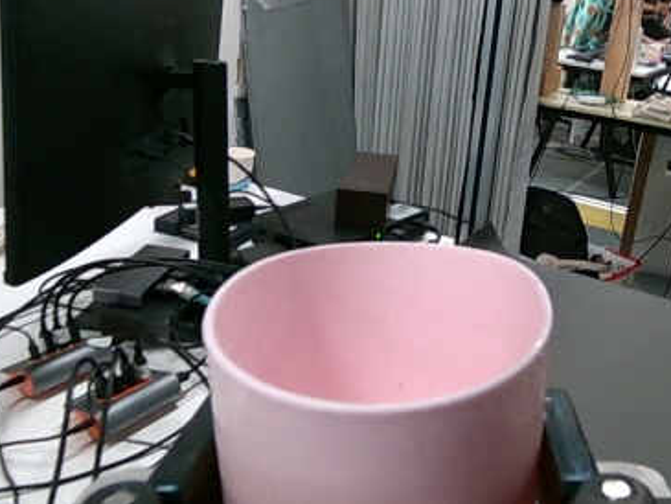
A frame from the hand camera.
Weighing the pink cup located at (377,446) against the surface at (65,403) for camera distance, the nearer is the pink cup located at (377,446).
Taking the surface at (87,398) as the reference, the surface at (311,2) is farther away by 1.55 m.
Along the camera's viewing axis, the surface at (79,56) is 0.72 m out.
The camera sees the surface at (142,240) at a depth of 1.20 m.
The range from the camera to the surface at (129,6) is 0.79 m.
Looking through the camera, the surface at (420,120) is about 2.50 m away.
